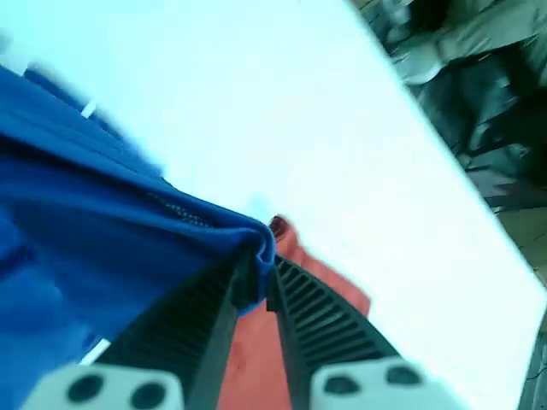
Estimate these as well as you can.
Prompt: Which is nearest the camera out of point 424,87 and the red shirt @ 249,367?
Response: The red shirt @ 249,367 is the nearer one.

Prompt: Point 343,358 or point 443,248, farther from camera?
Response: That's point 443,248.

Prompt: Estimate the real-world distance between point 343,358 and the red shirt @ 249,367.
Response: It's about 199 mm.

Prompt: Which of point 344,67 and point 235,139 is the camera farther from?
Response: Point 344,67 sits farther back.

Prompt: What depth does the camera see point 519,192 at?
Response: That's 1820 mm.

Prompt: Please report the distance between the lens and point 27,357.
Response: 202 mm from the camera.

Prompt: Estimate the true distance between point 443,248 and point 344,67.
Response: 224 mm

